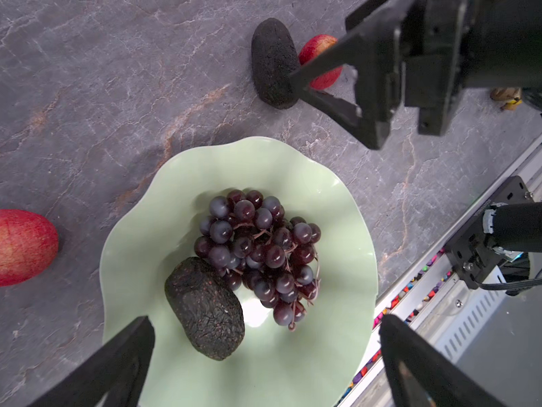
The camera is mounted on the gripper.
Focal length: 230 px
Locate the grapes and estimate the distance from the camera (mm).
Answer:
column 259, row 253, 197 mm
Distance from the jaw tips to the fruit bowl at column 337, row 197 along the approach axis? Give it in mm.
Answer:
That'd be 136 mm.
